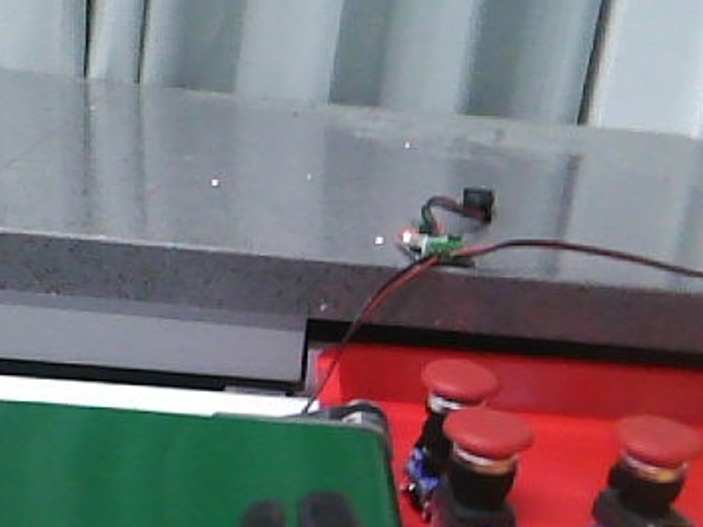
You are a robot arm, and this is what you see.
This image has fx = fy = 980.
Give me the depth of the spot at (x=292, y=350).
The spot at (x=292, y=350) is at a depth of 23.7 inches.

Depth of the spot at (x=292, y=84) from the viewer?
Along the camera's viewing axis, the spot at (x=292, y=84) is 47.3 inches out.

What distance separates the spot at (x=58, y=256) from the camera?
Looking through the camera, the spot at (x=58, y=256) is about 22.2 inches away.

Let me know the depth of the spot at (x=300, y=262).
From the viewpoint of this photo, the spot at (x=300, y=262) is 22.5 inches away.

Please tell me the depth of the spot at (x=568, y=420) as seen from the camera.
The spot at (x=568, y=420) is at a depth of 24.2 inches.

